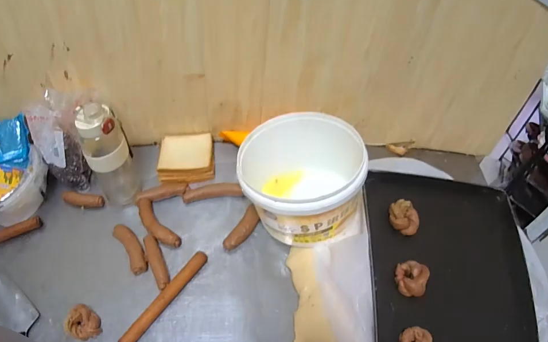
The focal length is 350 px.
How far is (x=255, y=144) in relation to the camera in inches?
32.11

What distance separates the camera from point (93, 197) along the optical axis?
730 mm

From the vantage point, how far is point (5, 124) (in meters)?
0.69

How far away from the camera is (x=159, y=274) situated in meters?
0.63

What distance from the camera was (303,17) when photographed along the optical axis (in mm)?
637

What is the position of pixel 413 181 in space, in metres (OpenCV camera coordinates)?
(0.319, 0.014, 0.765)

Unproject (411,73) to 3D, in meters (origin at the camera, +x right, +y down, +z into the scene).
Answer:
(0.314, -0.234, 0.748)

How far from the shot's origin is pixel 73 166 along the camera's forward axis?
742 mm

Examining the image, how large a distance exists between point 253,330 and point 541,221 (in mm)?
1954

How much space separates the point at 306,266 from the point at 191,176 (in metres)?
0.33

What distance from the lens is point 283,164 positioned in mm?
803

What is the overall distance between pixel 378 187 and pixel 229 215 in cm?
32.5

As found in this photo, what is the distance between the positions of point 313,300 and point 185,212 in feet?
1.10

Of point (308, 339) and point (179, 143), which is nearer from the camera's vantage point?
point (308, 339)

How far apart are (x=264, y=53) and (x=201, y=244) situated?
1.352ft

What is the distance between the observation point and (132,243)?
67.0cm

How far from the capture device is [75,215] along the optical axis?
0.72 metres

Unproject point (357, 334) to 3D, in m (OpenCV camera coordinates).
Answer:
(0.149, 0.274, 0.547)

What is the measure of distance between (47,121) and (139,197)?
0.29 metres
